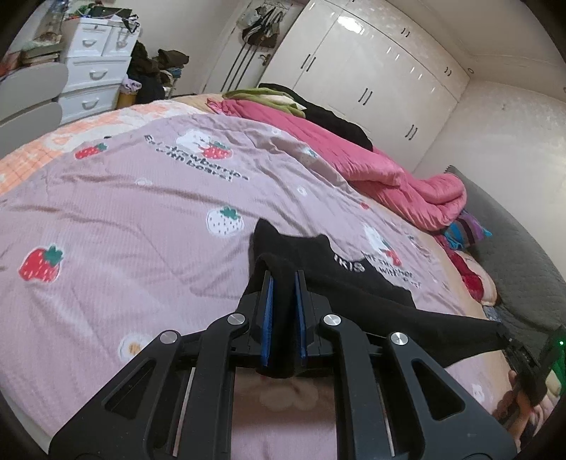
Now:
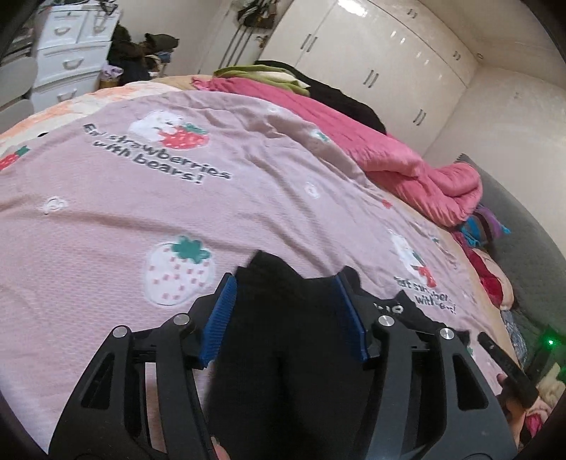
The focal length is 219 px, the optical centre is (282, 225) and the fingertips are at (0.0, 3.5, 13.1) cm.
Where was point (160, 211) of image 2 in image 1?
[210, 193]
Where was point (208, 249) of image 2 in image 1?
[239, 214]
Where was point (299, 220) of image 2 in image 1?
[292, 206]
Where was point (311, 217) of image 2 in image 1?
[299, 206]
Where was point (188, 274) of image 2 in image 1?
[230, 223]
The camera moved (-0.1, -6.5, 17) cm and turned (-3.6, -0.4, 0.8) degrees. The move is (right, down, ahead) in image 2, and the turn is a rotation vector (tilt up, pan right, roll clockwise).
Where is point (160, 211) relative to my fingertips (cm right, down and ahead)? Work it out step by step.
In image 1: (210, 193)
Lens distortion: too large to triangulate
Estimated depth ≈ 19.7 cm
Right of the camera ≈ -12.5 cm
Down from the camera ≈ -1.4 cm
From the fingertips = (right, down, depth) - fingertips = (-12.5, -1.4, 19.7) - (0.0, 3.5, 13.1) = (-12.5, -4.9, 6.6) cm
Between the fingers? no
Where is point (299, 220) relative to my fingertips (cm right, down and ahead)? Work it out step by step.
In image 1: (292, 206)
Lens distortion: small
Corrected for the turn = (292, 206) rotated by (3.6, 0.4, -0.8) degrees = (293, 192)
Disparity in y = 192 - 220 = -28 px
Pixels from centre = 192 - 225 = -33 px
Depth = (focal length · move down - pixels from centre · move ahead) / disparity = (219 · (-6.5) - (-33) · 17) / (-28) = (-1423.5 - (-561)) / (-28) = -862.5 / (-28) = 30.8 cm
Right of the camera = (x - centre x) · depth / focal length = (299 - 282) · 30.8 / 219 = 2.4 cm
Down from the camera = (y - centre y) · depth / focal length = (220 - 225) · 30.8 / 219 = -0.7 cm
From the fingertips = (right, down, depth) - fingertips = (2.4, -0.7, 30.8) - (0.0, 3.5, 13.1) = (2.4, -4.2, 17.7) cm
Between the fingers? no
